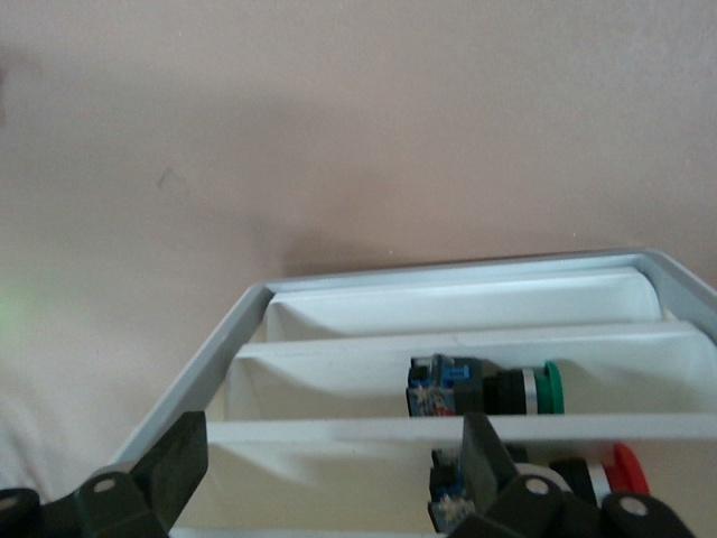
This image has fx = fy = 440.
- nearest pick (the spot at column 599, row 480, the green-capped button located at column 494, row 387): The spot at column 599, row 480.
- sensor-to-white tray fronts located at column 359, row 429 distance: 18.3 centimeters.
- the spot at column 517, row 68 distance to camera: 25.1 centimeters.
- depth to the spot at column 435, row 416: 22.3 centimeters.
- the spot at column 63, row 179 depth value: 33.9 centimeters.
